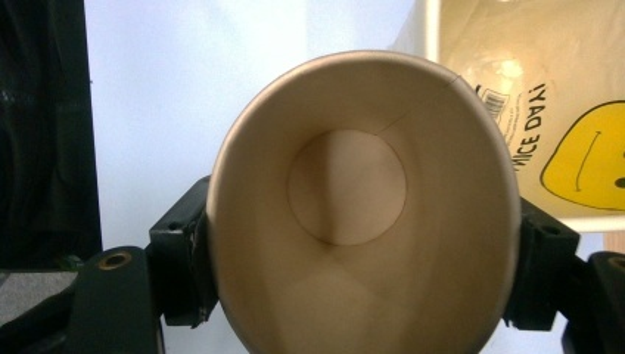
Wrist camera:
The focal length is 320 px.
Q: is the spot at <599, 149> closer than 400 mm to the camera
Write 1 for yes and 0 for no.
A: 1
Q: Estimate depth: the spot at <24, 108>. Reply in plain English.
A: The z-distance from the camera to the spot at <24, 108> is 282 mm.
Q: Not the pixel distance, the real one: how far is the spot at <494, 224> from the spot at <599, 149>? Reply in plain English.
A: As the crow flies, the spot at <494, 224> to the spot at <599, 149> is 225 mm.
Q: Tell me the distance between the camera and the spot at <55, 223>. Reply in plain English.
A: From where the picture was taken, the spot at <55, 223> is about 305 mm away.
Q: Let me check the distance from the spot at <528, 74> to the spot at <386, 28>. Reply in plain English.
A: The distance from the spot at <528, 74> to the spot at <386, 28> is 133 mm.
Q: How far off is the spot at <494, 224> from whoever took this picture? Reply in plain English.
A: The spot at <494, 224> lies at roughly 69 mm from the camera.
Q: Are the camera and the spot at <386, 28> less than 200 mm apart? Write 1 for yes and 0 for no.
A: 0
